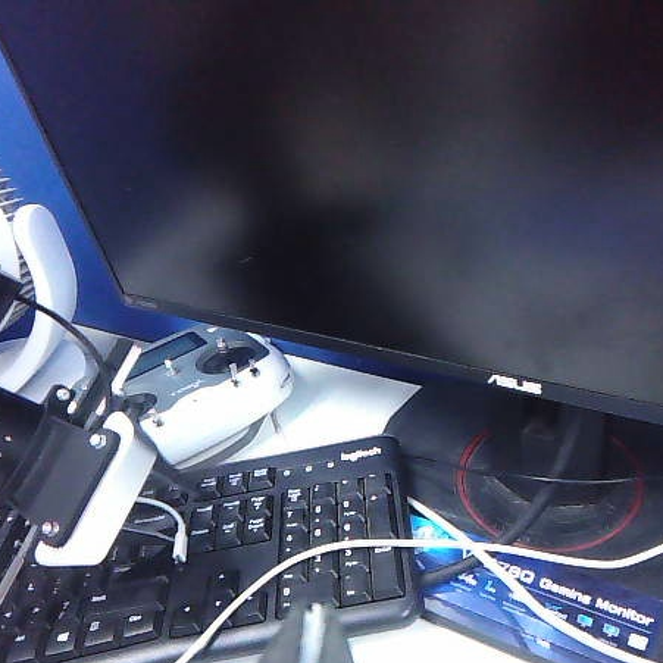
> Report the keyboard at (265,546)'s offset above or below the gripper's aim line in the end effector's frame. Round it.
10in down
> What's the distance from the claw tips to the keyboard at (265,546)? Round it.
14in
